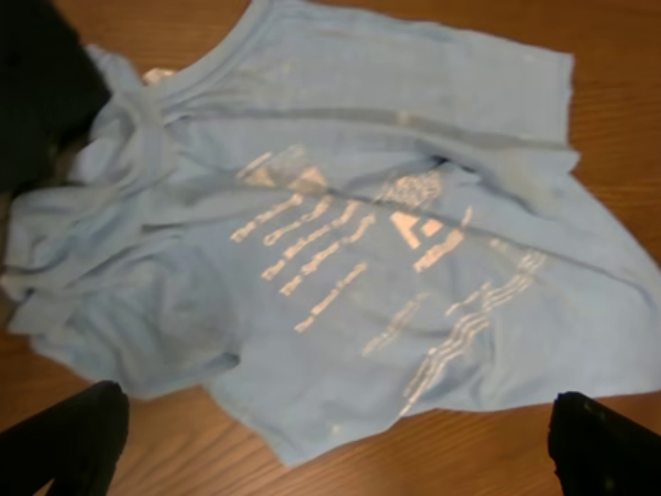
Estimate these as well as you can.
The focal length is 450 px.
With respect to the black garment located at (2, 84), the light blue T-shirt located at (322, 243) is positioned to the right in the frame.
Gripper direction (vertical, image) to get away from the black garment located at (2, 84): down.
Along the image's vertical axis, the black garment located at (2, 84) is displaced from the light blue T-shirt located at (322, 243) in this direction: up.
toward the light blue T-shirt located at (322, 243), the camera-relative depth direction for the black garment located at (2, 84): farther
